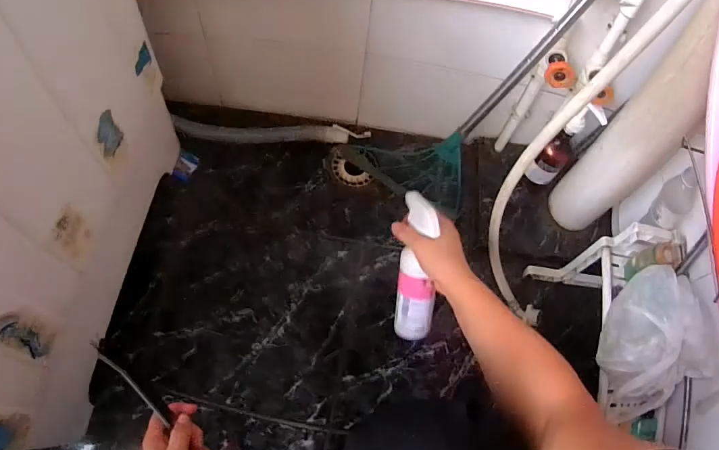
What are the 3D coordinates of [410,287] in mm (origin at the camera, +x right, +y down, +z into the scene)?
(70, 86, 565)

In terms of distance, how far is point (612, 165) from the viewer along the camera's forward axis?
58.6 cm

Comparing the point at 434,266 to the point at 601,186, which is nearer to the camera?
the point at 434,266

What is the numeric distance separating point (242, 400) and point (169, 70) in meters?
0.641

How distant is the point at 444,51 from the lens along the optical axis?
658mm

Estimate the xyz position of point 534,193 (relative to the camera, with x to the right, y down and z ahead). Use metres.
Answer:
(0.358, -0.059, 0.797)

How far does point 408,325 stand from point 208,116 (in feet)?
1.966

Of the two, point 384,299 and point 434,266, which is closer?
point 434,266

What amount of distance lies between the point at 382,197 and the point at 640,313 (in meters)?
0.522

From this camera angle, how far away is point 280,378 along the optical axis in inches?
25.52

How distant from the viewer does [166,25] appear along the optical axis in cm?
63.6

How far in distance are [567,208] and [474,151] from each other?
0.228 metres

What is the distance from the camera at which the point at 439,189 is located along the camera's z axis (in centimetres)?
78.5

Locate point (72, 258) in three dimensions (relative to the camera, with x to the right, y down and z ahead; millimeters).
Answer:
(-370, 51, 447)

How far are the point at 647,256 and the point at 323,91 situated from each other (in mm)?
657

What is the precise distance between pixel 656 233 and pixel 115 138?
838mm

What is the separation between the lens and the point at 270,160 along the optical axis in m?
0.832

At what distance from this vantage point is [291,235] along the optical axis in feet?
2.476

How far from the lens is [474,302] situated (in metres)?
0.483

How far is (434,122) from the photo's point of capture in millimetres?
816
